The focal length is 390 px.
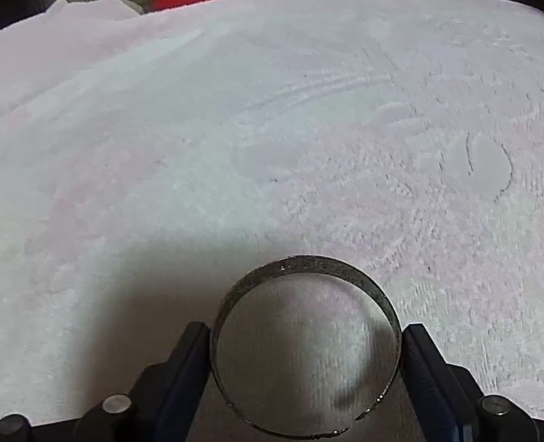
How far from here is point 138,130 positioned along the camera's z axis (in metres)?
0.262

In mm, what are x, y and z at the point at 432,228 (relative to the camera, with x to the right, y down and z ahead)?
(73, 3, 164)

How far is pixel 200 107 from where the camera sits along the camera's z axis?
268 millimetres

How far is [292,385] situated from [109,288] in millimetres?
100

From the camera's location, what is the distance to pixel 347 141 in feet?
0.701

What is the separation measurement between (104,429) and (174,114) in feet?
0.782

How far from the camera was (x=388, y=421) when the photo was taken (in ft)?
0.367

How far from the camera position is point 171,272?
170mm

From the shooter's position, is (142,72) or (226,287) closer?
(226,287)

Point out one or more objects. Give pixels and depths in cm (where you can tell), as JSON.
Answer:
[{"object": "metal bangle", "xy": [305, 353]}, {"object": "pale pink bedspread", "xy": [419, 164], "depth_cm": 19.3}]

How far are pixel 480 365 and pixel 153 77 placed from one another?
13.40 inches

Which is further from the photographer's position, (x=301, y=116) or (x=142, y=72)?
(x=142, y=72)

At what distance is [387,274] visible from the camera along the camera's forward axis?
0.151m

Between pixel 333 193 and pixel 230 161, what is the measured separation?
0.065 m

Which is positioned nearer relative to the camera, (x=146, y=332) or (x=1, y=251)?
(x=146, y=332)

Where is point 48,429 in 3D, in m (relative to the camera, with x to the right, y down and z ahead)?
(-0.053, 0.048, 0.069)

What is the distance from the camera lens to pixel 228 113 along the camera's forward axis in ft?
0.830

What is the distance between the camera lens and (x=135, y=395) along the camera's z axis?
81mm
